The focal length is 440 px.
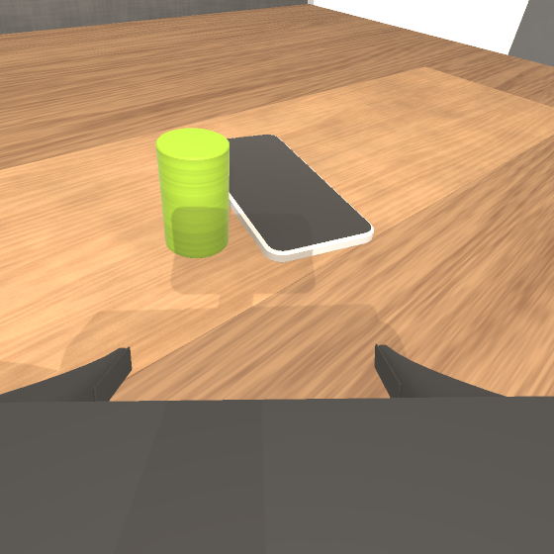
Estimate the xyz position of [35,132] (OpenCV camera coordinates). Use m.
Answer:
(-0.198, -0.119, 0.362)

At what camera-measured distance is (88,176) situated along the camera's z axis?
31.4cm

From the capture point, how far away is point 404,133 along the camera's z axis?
0.425m

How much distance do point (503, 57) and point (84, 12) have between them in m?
0.637

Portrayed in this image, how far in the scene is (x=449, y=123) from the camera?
17.93 inches

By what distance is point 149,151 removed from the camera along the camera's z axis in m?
0.351

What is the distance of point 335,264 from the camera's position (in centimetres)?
26.1

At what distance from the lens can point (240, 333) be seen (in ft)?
0.702

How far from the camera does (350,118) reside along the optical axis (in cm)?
44.3

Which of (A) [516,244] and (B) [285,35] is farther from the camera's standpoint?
(B) [285,35]

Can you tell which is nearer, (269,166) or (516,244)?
(516,244)

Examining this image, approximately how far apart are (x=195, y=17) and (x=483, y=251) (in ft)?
2.198

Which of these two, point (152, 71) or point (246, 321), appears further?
point (152, 71)

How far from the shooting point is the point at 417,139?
41.5 centimetres

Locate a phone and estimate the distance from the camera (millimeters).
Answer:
[289,202], 294 millimeters

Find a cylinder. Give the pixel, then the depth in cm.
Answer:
(194,191), 22.5 cm

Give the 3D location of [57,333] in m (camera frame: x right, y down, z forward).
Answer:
(-0.101, 0.026, 0.204)

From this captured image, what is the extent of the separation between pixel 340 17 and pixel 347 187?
2.181ft

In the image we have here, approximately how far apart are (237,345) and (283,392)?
1.28 inches
